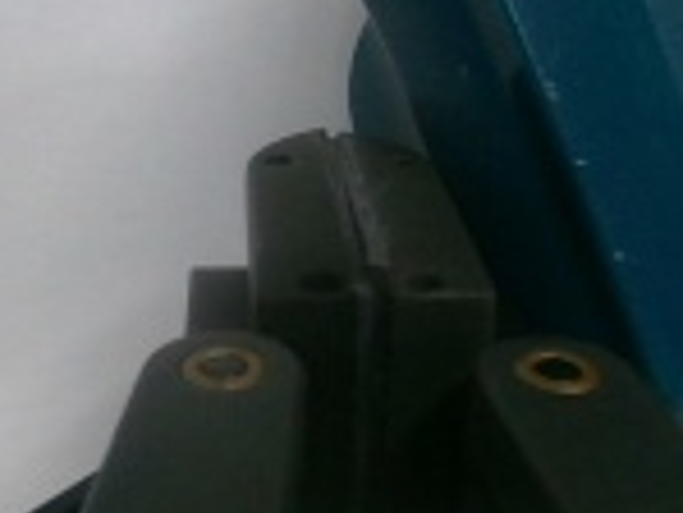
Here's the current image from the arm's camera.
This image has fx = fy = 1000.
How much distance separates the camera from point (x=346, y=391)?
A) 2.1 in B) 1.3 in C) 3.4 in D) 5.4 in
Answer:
C) 3.4 in
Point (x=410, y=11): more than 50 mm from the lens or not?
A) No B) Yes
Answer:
B) Yes
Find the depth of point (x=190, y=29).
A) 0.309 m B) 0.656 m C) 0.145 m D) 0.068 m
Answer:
C) 0.145 m
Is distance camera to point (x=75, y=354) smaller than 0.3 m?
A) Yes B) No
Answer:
A) Yes
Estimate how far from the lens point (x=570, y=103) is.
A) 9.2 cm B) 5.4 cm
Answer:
A) 9.2 cm
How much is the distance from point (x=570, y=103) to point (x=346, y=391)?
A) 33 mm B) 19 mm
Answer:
A) 33 mm
